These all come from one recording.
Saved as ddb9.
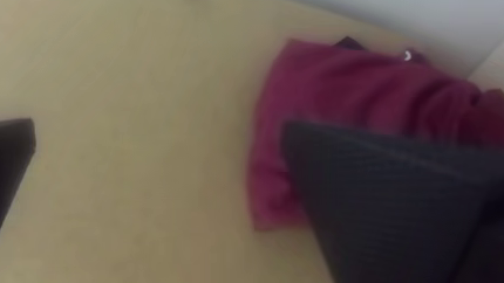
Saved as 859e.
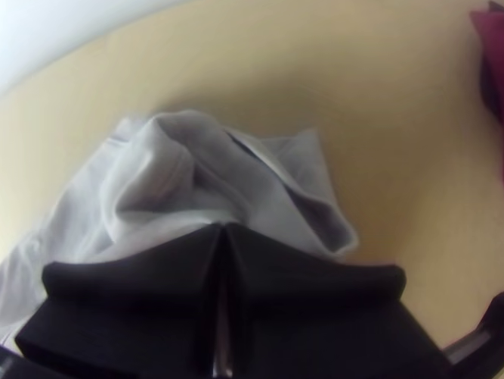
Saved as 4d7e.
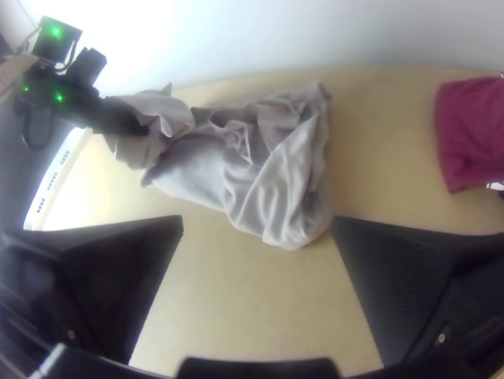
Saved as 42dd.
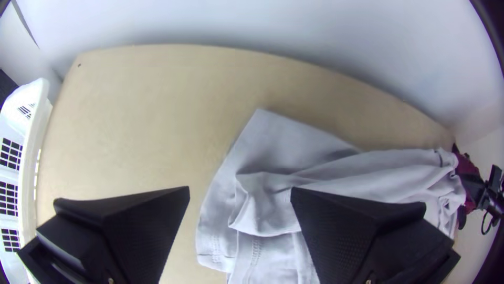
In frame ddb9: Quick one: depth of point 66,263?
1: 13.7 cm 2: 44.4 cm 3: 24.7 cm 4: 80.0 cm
3
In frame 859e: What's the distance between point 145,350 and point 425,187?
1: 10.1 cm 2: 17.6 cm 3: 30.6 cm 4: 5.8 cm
2
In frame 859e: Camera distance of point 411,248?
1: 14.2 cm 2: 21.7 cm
1
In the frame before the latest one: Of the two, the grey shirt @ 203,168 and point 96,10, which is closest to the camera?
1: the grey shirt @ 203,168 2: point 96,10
1
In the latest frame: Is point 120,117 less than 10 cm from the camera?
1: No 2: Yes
1
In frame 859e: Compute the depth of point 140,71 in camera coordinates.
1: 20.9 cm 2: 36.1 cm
1
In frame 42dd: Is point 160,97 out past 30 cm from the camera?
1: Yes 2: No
2
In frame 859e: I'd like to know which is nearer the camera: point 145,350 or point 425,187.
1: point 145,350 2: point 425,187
1
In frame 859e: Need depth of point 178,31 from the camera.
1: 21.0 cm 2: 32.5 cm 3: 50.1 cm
1
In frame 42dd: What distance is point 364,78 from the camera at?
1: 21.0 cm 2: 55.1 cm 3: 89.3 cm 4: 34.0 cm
4
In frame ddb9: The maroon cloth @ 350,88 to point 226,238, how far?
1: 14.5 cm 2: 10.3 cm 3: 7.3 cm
1
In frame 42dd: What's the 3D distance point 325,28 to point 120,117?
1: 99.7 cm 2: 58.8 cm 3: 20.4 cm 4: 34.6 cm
4
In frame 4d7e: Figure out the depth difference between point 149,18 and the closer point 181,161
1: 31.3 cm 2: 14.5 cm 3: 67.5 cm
2
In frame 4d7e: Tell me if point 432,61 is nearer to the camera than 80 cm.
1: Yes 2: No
1
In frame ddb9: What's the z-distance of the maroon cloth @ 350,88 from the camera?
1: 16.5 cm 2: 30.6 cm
2
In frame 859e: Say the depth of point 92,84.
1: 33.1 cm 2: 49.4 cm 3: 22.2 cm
3
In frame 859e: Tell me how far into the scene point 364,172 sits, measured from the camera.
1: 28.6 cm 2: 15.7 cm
2
